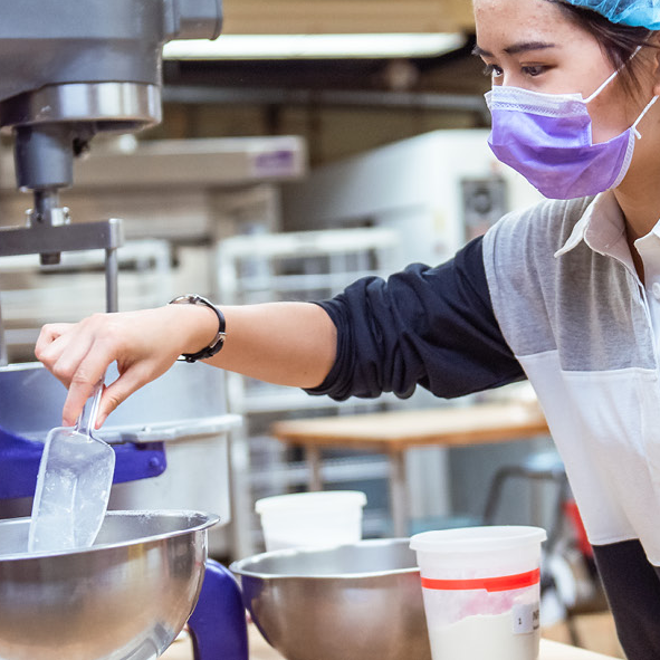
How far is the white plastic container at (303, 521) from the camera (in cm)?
142.4
